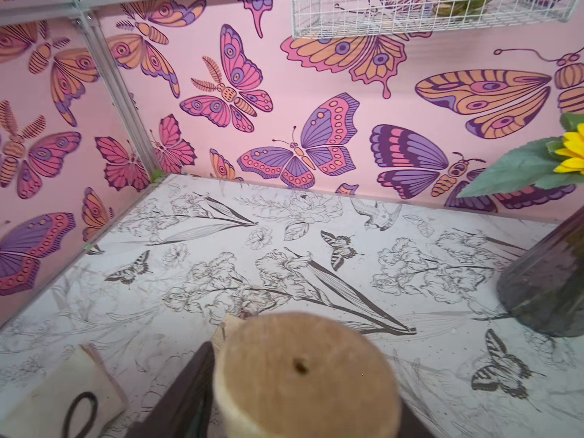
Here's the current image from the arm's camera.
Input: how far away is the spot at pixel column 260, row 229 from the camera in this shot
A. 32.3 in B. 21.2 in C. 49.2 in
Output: B
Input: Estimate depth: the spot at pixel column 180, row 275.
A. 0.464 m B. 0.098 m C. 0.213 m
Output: A
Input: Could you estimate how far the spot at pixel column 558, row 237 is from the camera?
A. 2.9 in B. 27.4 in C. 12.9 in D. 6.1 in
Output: C
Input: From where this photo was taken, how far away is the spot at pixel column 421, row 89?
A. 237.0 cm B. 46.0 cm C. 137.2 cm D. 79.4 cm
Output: B
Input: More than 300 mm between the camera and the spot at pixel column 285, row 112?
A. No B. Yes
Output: B
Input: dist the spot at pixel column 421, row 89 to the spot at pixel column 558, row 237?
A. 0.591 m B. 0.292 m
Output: B
